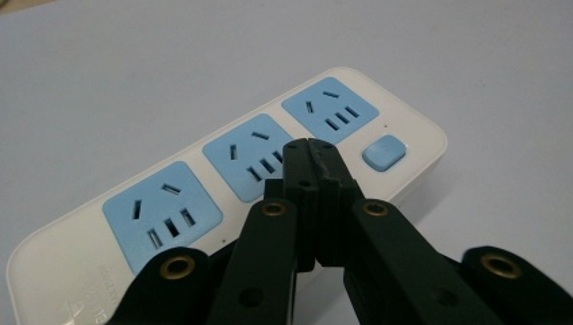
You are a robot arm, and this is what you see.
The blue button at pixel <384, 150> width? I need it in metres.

0.012m

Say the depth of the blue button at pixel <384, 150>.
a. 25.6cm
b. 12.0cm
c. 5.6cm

b

